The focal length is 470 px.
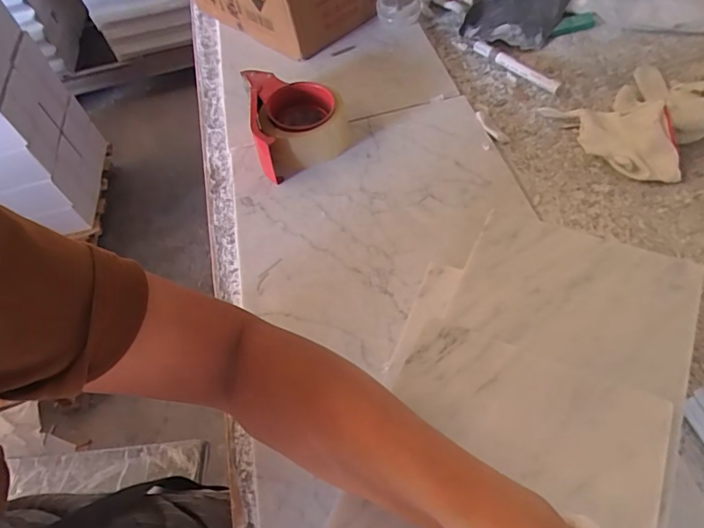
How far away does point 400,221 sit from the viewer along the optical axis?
0.50 m

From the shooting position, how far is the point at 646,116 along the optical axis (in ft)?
1.62

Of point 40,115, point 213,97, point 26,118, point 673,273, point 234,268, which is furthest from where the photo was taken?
point 40,115

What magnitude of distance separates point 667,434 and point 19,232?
351 mm

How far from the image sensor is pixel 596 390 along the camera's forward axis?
283 mm

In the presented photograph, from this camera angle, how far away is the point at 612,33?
65.7cm

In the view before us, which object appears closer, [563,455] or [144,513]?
[563,455]

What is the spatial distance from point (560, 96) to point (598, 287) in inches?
13.92

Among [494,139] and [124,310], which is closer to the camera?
[124,310]

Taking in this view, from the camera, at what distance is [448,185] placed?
51.5 centimetres

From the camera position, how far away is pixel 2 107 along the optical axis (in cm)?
123.1

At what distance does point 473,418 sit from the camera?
0.28m

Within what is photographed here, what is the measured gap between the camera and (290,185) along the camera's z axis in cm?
54.9

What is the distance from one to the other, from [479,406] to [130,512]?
317mm

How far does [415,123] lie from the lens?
0.59 metres

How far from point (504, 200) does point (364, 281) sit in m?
0.17

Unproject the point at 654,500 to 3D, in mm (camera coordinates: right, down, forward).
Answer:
(158, 124, 249)

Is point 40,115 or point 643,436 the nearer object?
point 643,436

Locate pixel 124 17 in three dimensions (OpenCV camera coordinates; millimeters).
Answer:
(-925, -1003, 1931)

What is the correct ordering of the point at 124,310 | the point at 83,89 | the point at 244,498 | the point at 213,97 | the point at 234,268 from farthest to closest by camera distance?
the point at 83,89 → the point at 213,97 → the point at 234,268 → the point at 244,498 → the point at 124,310

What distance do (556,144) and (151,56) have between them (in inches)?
77.73

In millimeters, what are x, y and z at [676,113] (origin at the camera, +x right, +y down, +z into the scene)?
(337, -156, 493)

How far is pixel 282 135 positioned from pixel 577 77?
38.6cm
